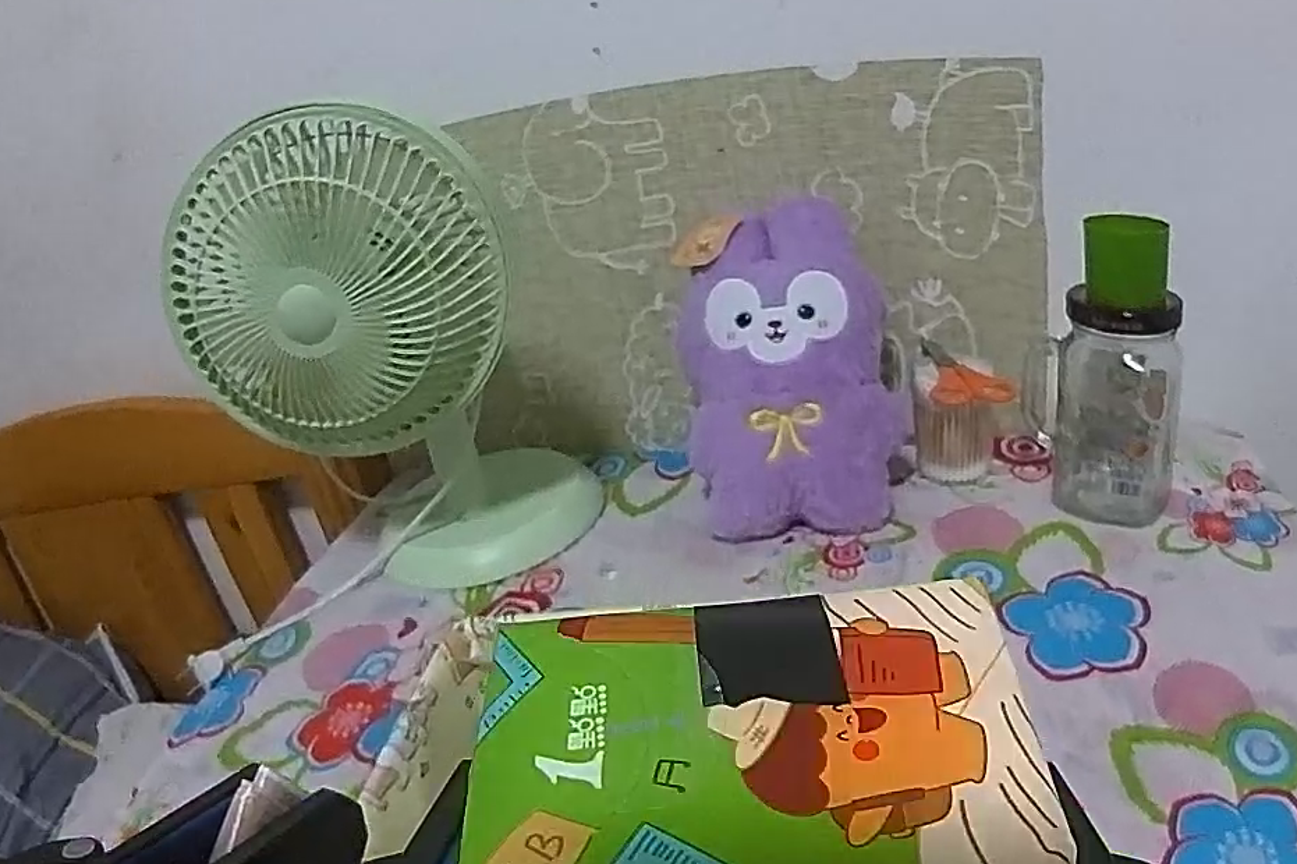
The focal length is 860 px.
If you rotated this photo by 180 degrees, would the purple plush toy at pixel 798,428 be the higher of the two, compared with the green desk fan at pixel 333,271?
Yes

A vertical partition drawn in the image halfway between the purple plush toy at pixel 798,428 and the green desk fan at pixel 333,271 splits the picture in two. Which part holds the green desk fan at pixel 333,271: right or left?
Left

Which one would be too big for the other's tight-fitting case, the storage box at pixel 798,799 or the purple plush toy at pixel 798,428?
The purple plush toy

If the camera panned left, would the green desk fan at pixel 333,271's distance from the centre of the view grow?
No

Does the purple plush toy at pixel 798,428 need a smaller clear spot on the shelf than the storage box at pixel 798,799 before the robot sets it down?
No

